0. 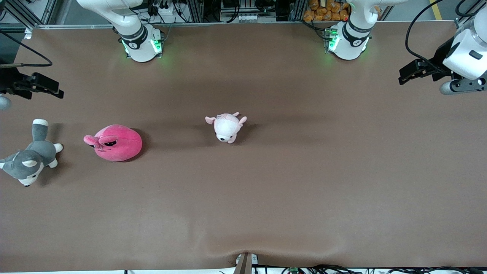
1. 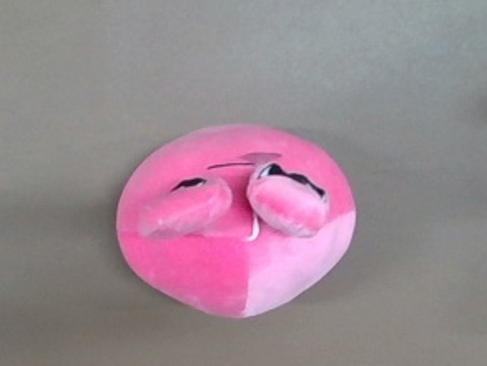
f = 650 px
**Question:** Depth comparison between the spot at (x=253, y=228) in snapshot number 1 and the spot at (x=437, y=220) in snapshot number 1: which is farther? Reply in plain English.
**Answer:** Of the spot at (x=253, y=228) in snapshot number 1 and the spot at (x=437, y=220) in snapshot number 1, the more distant from the viewpoint is the spot at (x=437, y=220) in snapshot number 1.

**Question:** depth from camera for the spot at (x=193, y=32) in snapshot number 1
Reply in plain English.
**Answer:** Seen from the camera, the spot at (x=193, y=32) in snapshot number 1 lies at a depth of 571 millimetres.

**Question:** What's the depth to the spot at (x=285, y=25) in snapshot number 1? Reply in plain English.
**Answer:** Looking through the camera, the spot at (x=285, y=25) in snapshot number 1 is about 570 millimetres away.

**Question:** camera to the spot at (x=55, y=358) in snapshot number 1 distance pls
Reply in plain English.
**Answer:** From the lens, the spot at (x=55, y=358) in snapshot number 1 is about 605 millimetres away.

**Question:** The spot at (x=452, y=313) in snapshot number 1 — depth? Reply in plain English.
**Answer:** The camera is separated from the spot at (x=452, y=313) in snapshot number 1 by 596 millimetres.

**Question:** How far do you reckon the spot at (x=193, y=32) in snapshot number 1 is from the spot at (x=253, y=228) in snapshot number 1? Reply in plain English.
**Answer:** In the real scene, the spot at (x=193, y=32) in snapshot number 1 and the spot at (x=253, y=228) in snapshot number 1 are separated by 218 millimetres, point to point.

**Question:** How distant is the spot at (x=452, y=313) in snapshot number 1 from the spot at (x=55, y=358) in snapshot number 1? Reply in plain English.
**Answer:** In the real scene, the spot at (x=55, y=358) in snapshot number 1 and the spot at (x=452, y=313) in snapshot number 1 are separated by 381 millimetres, point to point.

